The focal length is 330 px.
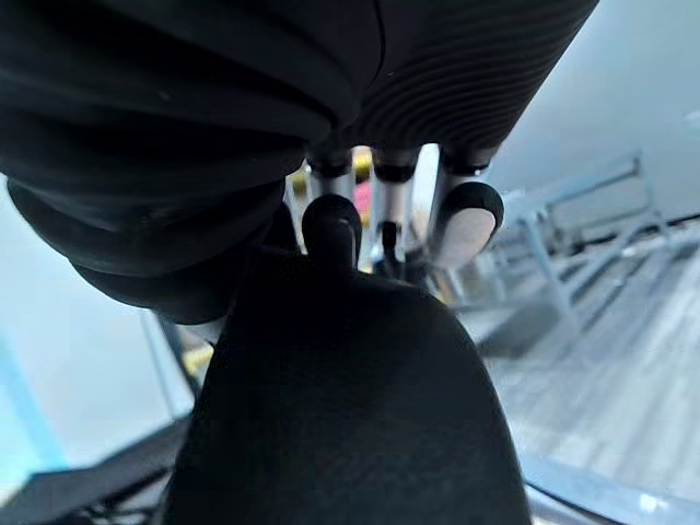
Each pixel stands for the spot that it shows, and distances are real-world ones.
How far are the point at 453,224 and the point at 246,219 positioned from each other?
0.241ft

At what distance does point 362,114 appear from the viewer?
0.08 metres

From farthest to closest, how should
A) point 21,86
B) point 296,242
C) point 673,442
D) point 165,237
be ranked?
point 673,442 → point 296,242 → point 165,237 → point 21,86

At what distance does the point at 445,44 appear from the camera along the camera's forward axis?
0.06 meters

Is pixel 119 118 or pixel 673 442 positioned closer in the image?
pixel 119 118

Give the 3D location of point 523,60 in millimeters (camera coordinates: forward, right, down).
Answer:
(67, 37, -44)

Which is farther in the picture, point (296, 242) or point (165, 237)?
point (296, 242)

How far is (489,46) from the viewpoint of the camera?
0.06m

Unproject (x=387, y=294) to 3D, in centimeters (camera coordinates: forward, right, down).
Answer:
(7.3, 1.0, 0.4)

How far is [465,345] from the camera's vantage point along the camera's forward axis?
0.219ft

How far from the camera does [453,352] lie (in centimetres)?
6.3

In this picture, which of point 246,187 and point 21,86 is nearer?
point 21,86

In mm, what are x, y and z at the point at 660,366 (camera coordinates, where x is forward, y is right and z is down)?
(919, 898, 255)

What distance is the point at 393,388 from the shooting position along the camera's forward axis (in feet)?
0.19

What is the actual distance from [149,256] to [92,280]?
0.077ft

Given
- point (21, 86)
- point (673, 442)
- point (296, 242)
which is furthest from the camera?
point (673, 442)

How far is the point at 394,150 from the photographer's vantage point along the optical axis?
0.342 feet

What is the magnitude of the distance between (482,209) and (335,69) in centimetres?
6.8

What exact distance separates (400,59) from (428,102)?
1.5cm

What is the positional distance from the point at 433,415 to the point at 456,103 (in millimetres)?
68

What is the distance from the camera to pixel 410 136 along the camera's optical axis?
0.292 ft

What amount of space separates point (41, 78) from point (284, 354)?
52mm

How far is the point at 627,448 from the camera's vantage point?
28.90 inches
